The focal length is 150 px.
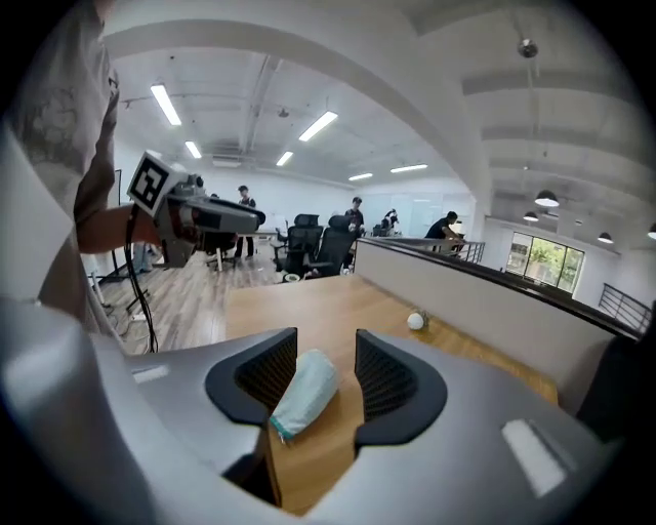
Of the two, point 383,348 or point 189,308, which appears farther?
point 189,308

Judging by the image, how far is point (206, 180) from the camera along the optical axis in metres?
4.375

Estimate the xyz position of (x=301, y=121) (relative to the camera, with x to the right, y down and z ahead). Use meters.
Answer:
(-0.672, -3.530, 3.262)

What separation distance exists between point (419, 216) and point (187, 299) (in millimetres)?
6507

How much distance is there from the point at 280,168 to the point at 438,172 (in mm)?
5703

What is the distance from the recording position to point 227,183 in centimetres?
476.1

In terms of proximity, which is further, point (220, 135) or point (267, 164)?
point (267, 164)

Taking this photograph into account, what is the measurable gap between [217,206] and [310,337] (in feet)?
1.506

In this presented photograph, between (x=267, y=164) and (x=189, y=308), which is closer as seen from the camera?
(x=189, y=308)

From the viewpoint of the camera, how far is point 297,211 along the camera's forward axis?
602.2 centimetres

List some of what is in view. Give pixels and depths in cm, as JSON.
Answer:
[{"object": "pouch", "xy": [306, 390], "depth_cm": 25.9}]

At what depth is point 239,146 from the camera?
4.068 metres

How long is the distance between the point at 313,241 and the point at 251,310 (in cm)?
153.9

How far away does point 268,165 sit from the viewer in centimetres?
514.8

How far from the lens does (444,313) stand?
0.578 m

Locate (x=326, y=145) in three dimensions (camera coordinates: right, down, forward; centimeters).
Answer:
(-3.7, -363.7, 441.9)

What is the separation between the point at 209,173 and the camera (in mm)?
4377

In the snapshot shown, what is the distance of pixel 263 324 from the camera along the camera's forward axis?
0.510m
